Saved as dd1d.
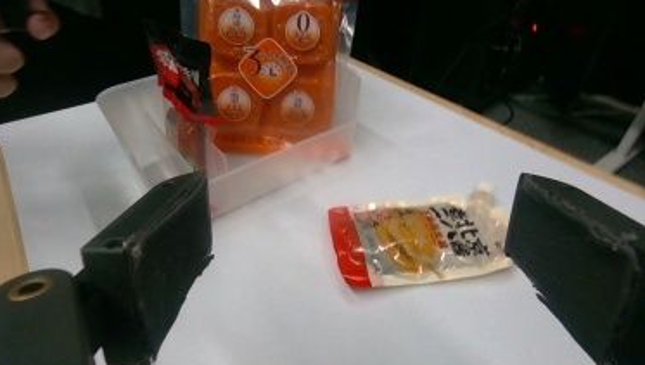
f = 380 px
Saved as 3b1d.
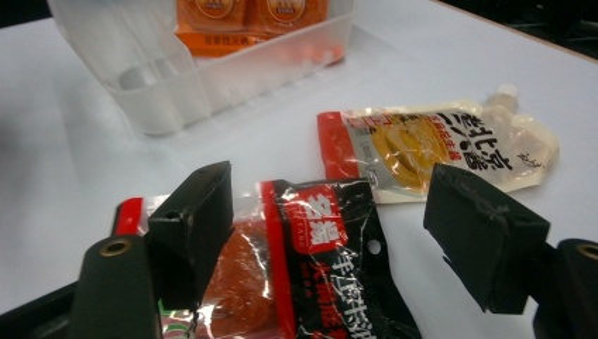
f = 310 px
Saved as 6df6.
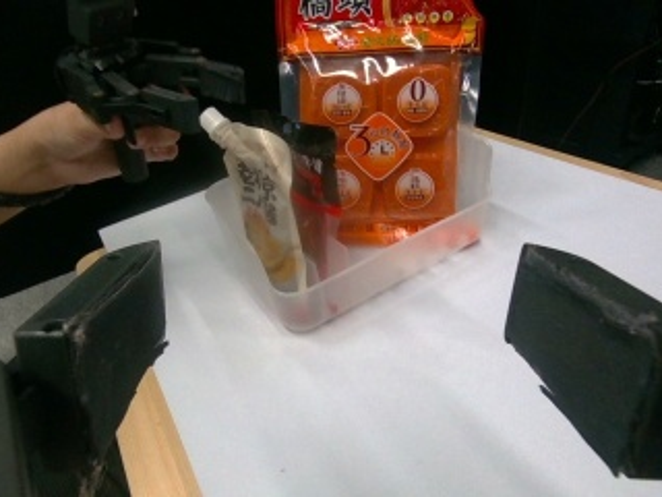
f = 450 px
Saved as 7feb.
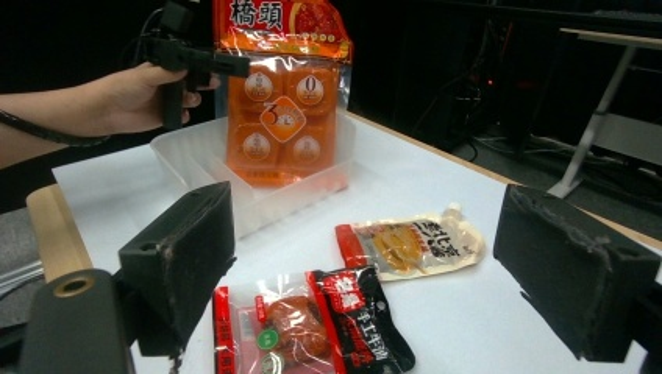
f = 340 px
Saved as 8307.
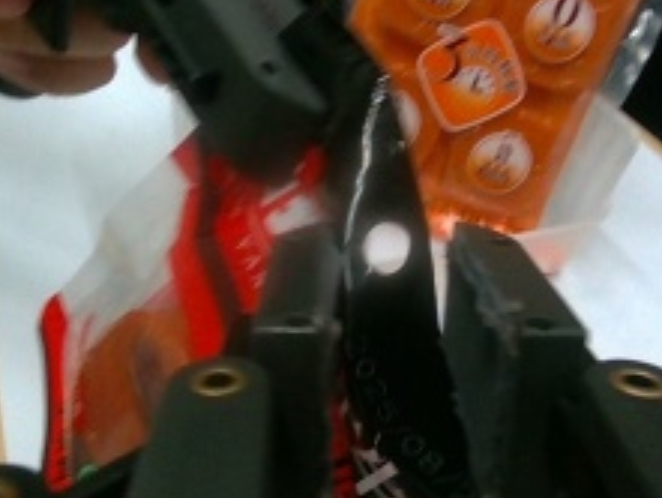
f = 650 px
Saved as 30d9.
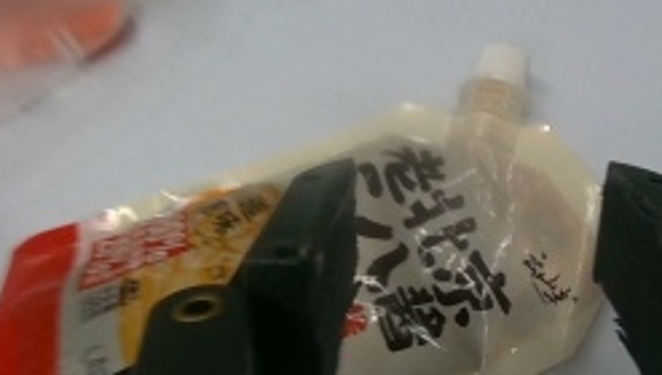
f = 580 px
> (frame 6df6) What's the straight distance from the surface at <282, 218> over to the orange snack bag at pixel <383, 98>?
168 millimeters
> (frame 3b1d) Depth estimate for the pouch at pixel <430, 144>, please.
208 millimeters
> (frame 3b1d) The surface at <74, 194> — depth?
217 millimeters
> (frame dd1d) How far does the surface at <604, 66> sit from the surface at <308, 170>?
1869 millimeters
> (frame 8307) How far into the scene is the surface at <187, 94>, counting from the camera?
122 millimeters
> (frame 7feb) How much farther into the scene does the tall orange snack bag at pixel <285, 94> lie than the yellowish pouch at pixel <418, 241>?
79 millimeters
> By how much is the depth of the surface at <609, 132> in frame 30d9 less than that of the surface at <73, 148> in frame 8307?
229 millimeters
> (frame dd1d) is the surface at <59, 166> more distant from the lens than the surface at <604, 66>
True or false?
False
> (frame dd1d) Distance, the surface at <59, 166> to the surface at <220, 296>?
269 millimeters
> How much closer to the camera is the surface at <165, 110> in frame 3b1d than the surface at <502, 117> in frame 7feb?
1798 millimeters
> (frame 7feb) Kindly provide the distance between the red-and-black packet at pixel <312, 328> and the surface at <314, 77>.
315 millimeters
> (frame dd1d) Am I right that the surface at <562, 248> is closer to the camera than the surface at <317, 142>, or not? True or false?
True
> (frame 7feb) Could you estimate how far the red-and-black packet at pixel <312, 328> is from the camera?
278 millimeters
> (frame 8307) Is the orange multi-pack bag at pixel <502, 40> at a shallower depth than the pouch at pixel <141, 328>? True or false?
False
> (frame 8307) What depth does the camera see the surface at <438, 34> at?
357 millimeters
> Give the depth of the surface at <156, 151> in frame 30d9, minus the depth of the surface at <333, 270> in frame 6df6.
-157 millimeters
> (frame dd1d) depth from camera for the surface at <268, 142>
422 millimeters
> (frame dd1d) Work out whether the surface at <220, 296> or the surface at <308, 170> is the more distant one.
The surface at <308, 170>
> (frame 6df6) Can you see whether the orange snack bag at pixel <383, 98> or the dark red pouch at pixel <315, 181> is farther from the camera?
The orange snack bag
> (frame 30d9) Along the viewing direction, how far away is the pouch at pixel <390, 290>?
146 millimeters
